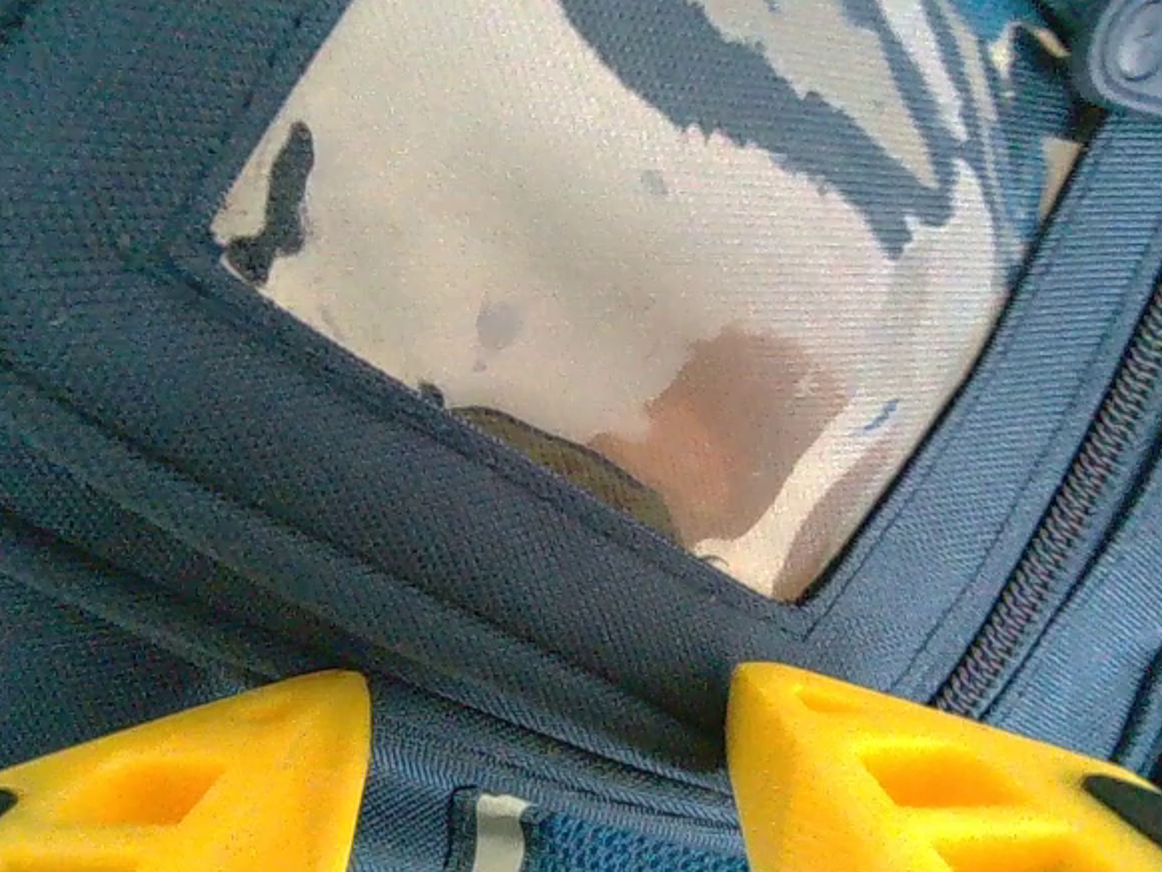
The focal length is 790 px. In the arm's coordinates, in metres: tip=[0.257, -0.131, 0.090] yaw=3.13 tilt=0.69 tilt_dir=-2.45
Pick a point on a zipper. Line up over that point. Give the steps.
Zipper: pixel (1109, 445)
Spot straight below the gripper: (543, 701)
Offset right in the image ≈ 0.082 m
Offset up in the image ≈ 0.028 m
Image right, in the arm's axes = (cos(yaw), sin(yaw)) = (cos(3.13), sin(3.13)) = (-1.000, 0.012)
Image up, in the arm's axes = (-sin(yaw), cos(yaw)) = (-0.012, -1.000)
Move = offset right * image right + offset up * image up = 0.082 * (-1.000, 0.012) + 0.028 * (-0.012, -1.000) = (-0.082, -0.027) m
Goal = tip + move = (0.257, -0.131) + (-0.082, -0.027) = (0.175, -0.158) m
Distance to move = sqrt((-0.082)^2 + (-0.027)^2) = 0.086 m
Lined up before moving (within 0.02 m)? 0.086 >= 0.02, so no
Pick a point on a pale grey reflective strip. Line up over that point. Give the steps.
Pale grey reflective strip: pixel (500, 839)
Spot straight below the gripper: (543, 701)
Offset right in the image ≈ -0.002 m
Offset up in the image ≈ -0.020 m
Image right, in the arm's axes = (cos(yaw), sin(yaw)) = (cos(3.13), sin(3.13)) = (-1.000, 0.012)
Image up, in the arm's axes = (-sin(yaw), cos(yaw)) = (-0.012, -1.000)
Move = offset right * image right + offset up * image up = -0.002 * (-1.000, 0.012) + (-0.020) * (-0.012, -1.000) = (0.002, 0.020) m
Goal = tip + move = (0.257, -0.131) + (0.002, 0.020) = (0.259, -0.111) m
Distance to move = sqrt(0.002^2 + 0.020^2) = 0.02010 m
Lined up before moving (within 0.02 m)? 0.02010 >= 0.02, so no
